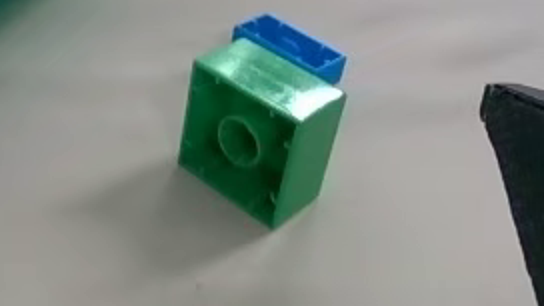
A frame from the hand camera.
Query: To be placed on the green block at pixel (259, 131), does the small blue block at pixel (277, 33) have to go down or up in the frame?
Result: Down.
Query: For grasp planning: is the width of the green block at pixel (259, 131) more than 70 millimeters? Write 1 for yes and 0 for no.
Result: 0
